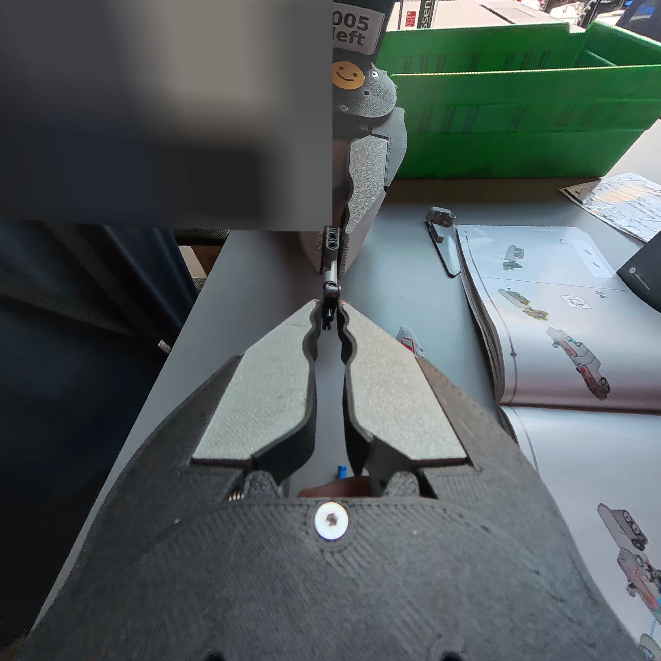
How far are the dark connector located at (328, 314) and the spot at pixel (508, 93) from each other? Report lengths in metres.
0.304 m.

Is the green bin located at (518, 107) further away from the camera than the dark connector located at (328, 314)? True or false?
True.

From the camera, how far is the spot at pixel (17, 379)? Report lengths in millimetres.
177 mm.

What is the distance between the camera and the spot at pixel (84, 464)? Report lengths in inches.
8.7 in.

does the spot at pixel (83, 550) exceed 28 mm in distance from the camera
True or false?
True.

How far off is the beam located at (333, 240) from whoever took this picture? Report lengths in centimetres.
16.0 cm.

